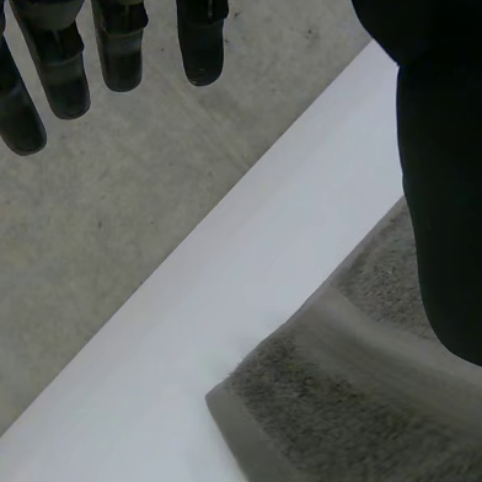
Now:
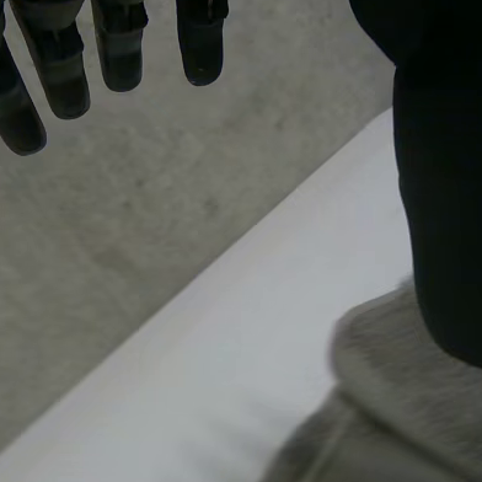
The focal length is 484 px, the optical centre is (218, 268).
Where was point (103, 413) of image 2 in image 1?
[235, 240]
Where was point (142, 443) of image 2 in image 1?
[290, 250]
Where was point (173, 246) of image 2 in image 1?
[275, 83]
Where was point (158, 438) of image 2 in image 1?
[307, 242]
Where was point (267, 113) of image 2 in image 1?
out of view
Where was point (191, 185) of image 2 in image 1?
[289, 12]
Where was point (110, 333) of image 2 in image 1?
[220, 178]
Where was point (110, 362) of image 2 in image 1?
[225, 203]
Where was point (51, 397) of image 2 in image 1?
[172, 241]
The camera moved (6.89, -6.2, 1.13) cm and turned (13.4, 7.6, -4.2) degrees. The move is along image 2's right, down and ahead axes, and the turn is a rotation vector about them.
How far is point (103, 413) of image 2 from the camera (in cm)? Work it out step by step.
In image 1: (235, 240)
Lens distortion: small
Corrected for the turn = (235, 240) rotated by (-13.4, -7.6, 4.2) degrees = (168, 353)
Parallax in x = 168 - 103 = 65 px
Pixels from centre = 168 - 218 = -50 px
Depth = (focal length × move right - pixels from centre × move ahead) / parallax = (484 × 6.89 - (-50) × 1.13) / 65 = (3334.76 - (-56.5)) / 65 = 3391.26 / 65 = 52.2 cm
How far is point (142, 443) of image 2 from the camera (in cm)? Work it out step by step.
In image 1: (290, 250)
Lens distortion: small
Corrected for the turn = (290, 250) rotated by (-13.4, -7.6, 4.2) degrees = (223, 367)
Parallax in x = 223 - 142 = 81 px
Pixels from centre = 223 - 218 = 5 px
Depth = (focal length × move right - pixels from centre × move ahead) / parallax = (484 × 6.89 - 5 × 1.13) / 81 = (3334.76 - 5.65) / 81 = 3329.11 / 81 = 41.1 cm
